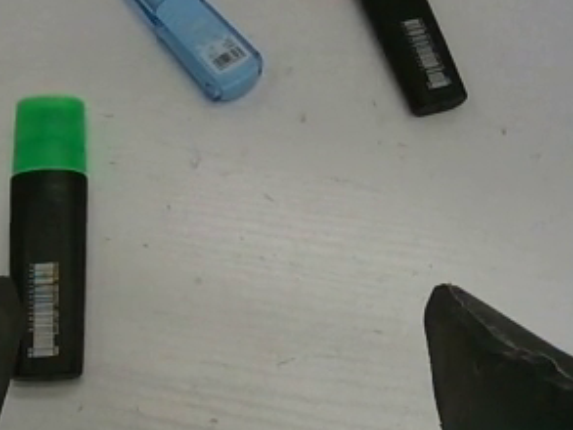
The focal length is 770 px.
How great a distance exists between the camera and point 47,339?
0.817 ft

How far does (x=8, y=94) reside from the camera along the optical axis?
11.78 inches

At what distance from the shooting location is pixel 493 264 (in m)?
0.289

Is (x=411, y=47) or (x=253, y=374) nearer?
(x=253, y=374)

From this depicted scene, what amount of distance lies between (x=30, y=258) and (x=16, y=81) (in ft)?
0.276

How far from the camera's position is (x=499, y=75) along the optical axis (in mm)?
325

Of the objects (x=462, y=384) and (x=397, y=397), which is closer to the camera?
(x=462, y=384)

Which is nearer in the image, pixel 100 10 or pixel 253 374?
pixel 253 374

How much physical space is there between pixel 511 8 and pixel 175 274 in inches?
7.49

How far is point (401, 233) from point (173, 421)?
10.9cm

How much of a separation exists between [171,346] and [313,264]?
0.060 meters

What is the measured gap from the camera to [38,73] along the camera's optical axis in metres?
0.304

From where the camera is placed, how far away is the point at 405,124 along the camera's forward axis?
0.311 meters

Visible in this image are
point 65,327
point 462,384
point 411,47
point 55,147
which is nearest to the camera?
point 462,384

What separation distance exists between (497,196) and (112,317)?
154 millimetres

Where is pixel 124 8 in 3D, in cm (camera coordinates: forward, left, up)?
(32.1, 6.9, 8.7)

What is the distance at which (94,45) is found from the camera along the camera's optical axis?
1.024ft

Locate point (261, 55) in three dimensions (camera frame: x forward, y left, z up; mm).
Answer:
(318, 11, 66)

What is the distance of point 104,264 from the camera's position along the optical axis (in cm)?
27.4

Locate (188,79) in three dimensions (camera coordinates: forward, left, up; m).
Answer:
(0.310, 0.040, 0.055)

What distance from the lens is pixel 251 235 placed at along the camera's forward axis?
11.20 inches

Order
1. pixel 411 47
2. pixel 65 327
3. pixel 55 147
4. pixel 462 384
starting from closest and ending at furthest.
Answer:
pixel 462 384
pixel 65 327
pixel 55 147
pixel 411 47

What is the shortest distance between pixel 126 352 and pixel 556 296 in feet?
0.518
